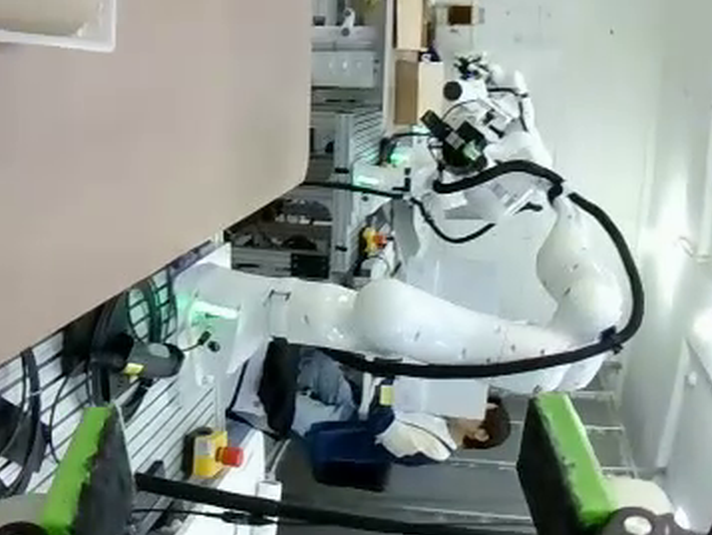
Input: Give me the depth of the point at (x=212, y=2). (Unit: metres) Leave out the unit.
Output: 1.03
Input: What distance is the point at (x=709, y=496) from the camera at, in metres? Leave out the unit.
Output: 4.22
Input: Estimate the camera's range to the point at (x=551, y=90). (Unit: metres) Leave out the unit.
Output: 5.48
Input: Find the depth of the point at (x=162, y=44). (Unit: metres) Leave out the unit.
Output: 0.87
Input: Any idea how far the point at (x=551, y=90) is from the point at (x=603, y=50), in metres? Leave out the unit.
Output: 0.53
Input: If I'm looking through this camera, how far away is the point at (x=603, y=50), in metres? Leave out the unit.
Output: 5.29
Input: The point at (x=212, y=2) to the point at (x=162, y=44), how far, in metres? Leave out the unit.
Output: 0.20
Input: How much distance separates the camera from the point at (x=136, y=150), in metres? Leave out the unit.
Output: 0.83
